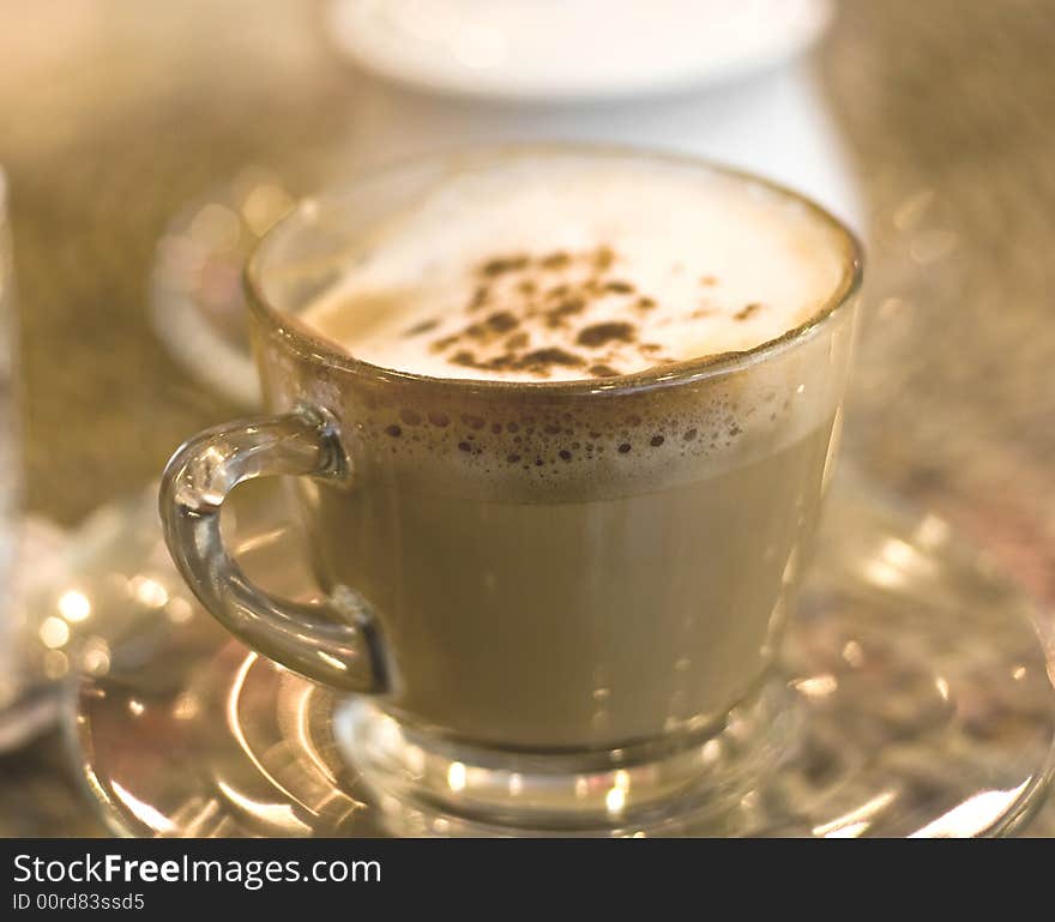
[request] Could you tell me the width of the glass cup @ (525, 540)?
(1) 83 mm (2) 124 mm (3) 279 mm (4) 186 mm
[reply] (1) 83 mm
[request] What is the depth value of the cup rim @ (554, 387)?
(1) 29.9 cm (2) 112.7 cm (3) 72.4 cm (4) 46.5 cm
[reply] (1) 29.9 cm
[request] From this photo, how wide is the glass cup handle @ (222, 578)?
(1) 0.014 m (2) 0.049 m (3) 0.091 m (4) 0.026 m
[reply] (4) 0.026 m
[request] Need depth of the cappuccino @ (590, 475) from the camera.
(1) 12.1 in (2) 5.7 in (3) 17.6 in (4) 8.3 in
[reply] (1) 12.1 in
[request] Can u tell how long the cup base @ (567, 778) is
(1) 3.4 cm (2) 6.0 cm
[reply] (2) 6.0 cm
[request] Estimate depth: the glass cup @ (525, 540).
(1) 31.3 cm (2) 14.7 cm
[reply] (1) 31.3 cm
